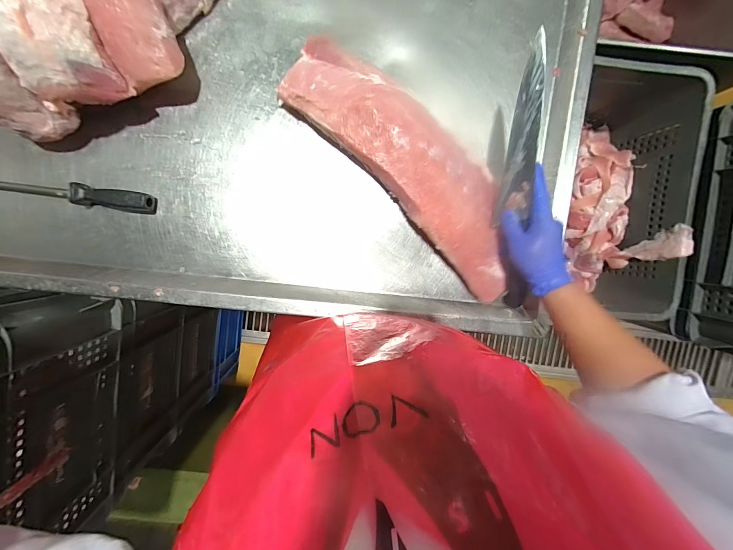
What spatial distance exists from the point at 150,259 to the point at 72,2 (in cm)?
35.6

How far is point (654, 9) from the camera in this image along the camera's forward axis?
1017 mm

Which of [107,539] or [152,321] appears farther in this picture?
[152,321]

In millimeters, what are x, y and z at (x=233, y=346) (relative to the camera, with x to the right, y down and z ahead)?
(-550, 296, 1316)

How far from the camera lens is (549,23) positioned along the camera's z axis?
0.520 meters

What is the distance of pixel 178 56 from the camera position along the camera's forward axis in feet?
1.553

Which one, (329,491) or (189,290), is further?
(189,290)

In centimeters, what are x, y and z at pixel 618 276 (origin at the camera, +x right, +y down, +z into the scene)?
(64.5, 0.3, 81.0)

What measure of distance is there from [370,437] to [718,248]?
0.837 metres

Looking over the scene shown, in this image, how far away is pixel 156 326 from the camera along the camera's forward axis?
2.624ft

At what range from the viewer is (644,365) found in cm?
34.4

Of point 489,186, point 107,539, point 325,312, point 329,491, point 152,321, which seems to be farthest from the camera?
point 152,321

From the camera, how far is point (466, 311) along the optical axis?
0.559 meters

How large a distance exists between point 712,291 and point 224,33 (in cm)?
105.2

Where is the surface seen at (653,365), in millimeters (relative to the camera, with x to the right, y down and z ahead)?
(311, 98, 343)

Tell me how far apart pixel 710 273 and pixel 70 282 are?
3.984ft

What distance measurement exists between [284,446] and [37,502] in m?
0.591

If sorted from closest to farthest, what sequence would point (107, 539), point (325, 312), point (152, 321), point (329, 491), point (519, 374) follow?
point (329, 491)
point (519, 374)
point (107, 539)
point (325, 312)
point (152, 321)

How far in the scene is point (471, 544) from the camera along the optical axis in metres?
0.161

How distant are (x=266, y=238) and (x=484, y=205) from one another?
1.209 ft

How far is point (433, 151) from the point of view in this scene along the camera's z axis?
1.548ft

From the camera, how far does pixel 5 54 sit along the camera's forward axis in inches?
15.62

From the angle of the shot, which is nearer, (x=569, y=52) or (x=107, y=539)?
(x=107, y=539)
